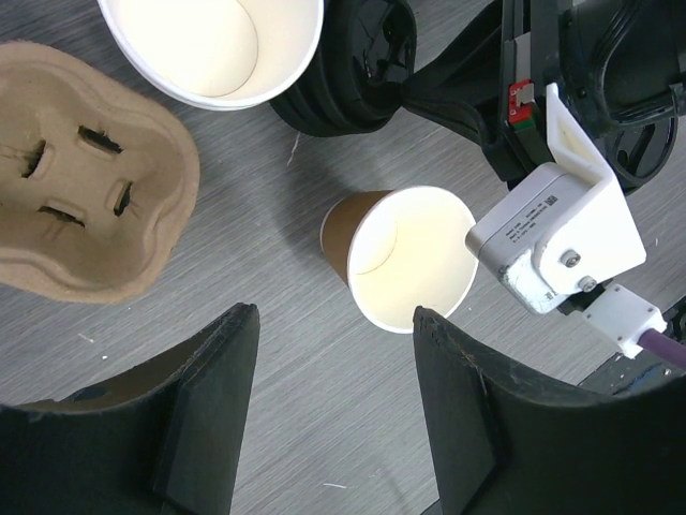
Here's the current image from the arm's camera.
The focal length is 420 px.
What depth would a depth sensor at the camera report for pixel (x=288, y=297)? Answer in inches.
About 12.6 inches.

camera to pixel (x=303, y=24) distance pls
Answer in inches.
About 7.4 inches.

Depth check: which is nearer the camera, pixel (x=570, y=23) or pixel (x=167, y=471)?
Pixel (x=167, y=471).

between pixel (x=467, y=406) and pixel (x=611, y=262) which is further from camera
Pixel (x=611, y=262).

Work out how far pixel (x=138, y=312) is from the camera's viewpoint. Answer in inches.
About 11.1 inches.

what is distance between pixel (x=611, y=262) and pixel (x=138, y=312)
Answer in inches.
About 10.7 inches.

